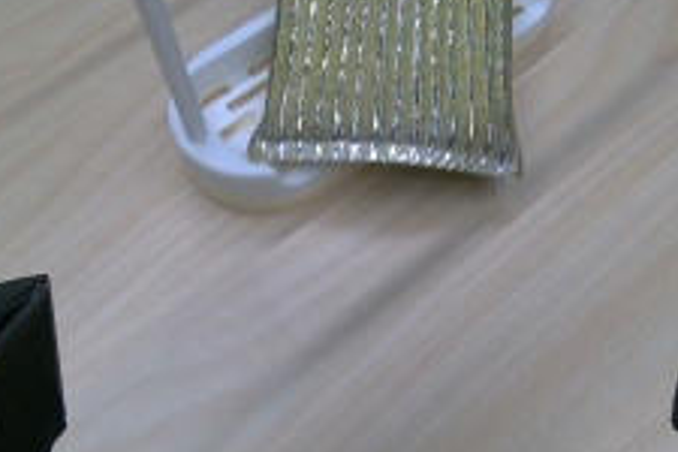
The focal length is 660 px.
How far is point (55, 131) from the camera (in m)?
0.271
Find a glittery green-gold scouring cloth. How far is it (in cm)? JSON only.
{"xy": [390, 91], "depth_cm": 23.7}
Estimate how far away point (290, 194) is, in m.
0.233
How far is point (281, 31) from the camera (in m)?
0.249
